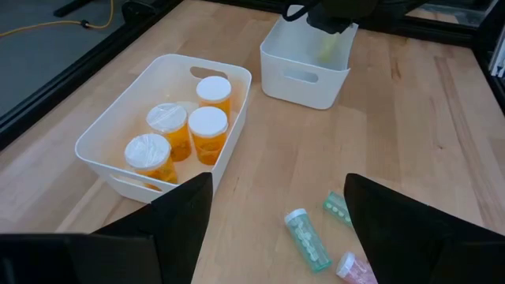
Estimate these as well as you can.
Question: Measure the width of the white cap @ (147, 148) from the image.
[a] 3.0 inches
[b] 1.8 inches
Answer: [b]

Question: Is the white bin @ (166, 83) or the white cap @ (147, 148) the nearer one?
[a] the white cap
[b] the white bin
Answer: [a]

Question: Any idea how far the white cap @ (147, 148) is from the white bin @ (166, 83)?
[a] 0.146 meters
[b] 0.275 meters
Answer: [a]

